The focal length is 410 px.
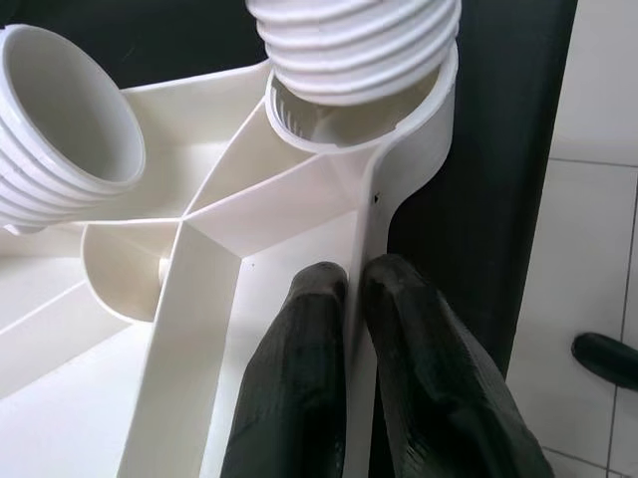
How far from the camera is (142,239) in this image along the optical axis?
0.488 ft

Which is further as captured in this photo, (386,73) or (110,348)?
(110,348)

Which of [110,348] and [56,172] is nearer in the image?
[56,172]

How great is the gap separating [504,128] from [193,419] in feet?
0.462

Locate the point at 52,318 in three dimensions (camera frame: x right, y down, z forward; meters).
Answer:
(-0.101, 0.030, 0.150)

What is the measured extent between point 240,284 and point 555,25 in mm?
151

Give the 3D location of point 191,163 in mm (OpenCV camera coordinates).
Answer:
(-56, -32, 173)

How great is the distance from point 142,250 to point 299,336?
110 millimetres

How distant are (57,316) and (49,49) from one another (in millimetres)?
92

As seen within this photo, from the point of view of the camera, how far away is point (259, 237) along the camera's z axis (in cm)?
14.7

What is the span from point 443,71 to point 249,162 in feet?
0.257

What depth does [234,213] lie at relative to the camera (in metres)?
0.136

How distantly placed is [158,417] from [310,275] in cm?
7.0

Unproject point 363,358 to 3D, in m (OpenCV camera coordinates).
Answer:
(0.009, 0.028, 0.096)

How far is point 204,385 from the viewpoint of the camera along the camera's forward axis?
133 millimetres

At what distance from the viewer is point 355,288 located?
0.308 feet

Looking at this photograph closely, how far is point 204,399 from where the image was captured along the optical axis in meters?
0.132

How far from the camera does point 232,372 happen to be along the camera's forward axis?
13.3cm

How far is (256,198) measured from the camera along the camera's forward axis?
0.131m

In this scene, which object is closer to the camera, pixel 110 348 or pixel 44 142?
pixel 44 142

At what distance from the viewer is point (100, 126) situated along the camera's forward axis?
0.148m
